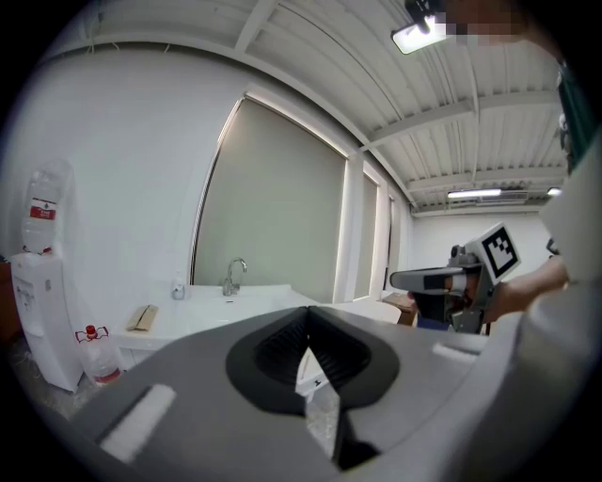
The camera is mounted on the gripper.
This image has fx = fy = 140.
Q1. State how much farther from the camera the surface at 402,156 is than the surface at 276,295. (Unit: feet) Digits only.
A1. 3.1

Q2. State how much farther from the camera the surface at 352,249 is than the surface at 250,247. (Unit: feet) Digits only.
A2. 2.0

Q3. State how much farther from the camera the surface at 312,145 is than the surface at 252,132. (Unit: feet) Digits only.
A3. 1.4

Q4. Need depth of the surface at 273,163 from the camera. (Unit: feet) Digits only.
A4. 4.0

